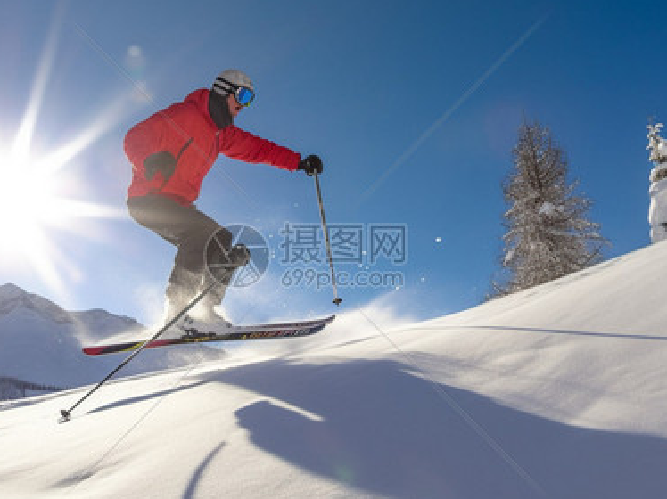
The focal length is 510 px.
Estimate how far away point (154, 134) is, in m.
2.690
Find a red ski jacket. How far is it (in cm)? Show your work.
Location: (191, 148)
Endpoints: (127, 154), (298, 154)
Size in pixels = 298 - 127 = 171 px
Actual size: about 94.9 cm
Depth = focal length * actual size / size in pixels = 510 * 94.9 / 171 = 283.0 cm
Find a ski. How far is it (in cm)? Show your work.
Location: (220, 335)
Endpoints: (82, 350), (334, 318)
Size in pixels = sqrt((334 - 82)^2 + (350 - 318)^2) = 254 px
Actual size: about 163.5 cm
Depth = focal length * actual size / size in pixels = 510 * 163.5 / 254 = 328.3 cm
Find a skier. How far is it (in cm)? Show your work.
Location: (179, 184)
Endpoints: (184, 330), (222, 72)
Size in pixels = sqrt((222 - 184)^2 + (330 - 72)^2) = 261 px
Actual size: about 144.1 cm
Depth = focal length * actual size / size in pixels = 510 * 144.1 / 261 = 281.6 cm
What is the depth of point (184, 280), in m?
2.808
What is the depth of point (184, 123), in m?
2.776
